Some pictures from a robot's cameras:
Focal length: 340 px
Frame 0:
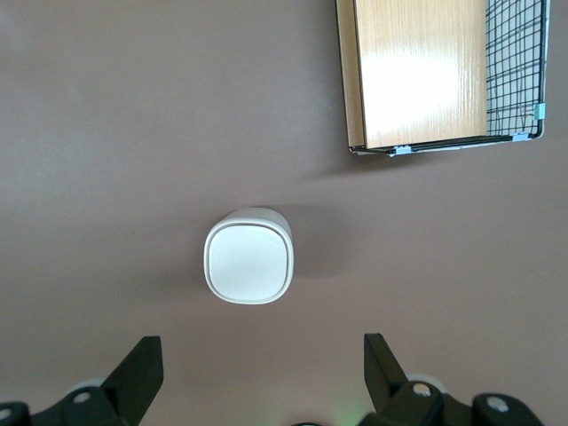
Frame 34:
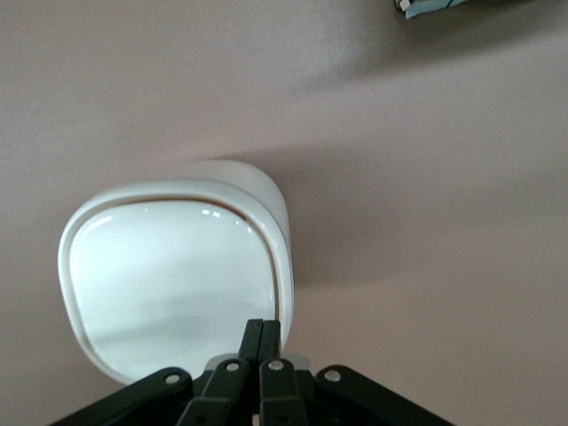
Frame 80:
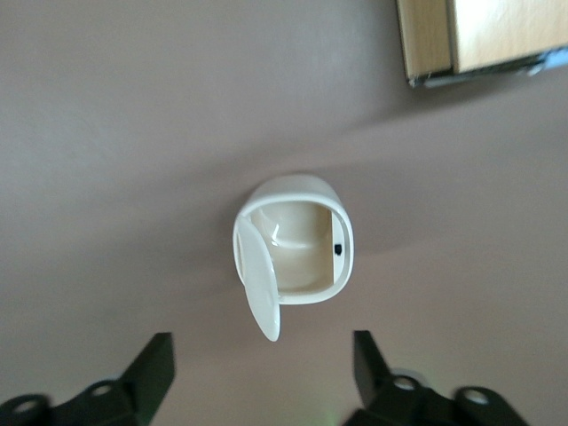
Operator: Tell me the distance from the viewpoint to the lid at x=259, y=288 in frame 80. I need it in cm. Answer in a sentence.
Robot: The distance from the camera to the lid at x=259, y=288 in frame 80 is 38.1 cm.
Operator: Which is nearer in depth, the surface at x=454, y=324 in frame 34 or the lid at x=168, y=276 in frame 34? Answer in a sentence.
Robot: In the depth comparison of the surface at x=454, y=324 in frame 34 and the lid at x=168, y=276 in frame 34, the closer one is the lid at x=168, y=276 in frame 34.
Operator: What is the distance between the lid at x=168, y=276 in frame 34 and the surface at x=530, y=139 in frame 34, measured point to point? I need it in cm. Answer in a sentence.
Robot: A straight line from the lid at x=168, y=276 in frame 34 to the surface at x=530, y=139 in frame 34 would be 29.5 cm long.
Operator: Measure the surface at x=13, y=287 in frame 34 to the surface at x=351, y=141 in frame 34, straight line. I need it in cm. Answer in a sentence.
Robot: The segment joining the surface at x=13, y=287 in frame 34 and the surface at x=351, y=141 in frame 34 has a length of 34.9 cm.
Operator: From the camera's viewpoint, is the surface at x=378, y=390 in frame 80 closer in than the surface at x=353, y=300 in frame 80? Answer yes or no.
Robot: Yes.
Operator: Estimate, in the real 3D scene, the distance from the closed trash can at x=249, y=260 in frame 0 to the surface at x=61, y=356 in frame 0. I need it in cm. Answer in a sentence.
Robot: The actual distance between the closed trash can at x=249, y=260 in frame 0 and the surface at x=61, y=356 in frame 0 is close to 49.7 cm.
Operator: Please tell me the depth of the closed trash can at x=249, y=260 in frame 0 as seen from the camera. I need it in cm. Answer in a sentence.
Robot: The camera is separated from the closed trash can at x=249, y=260 in frame 0 by 50.5 cm.
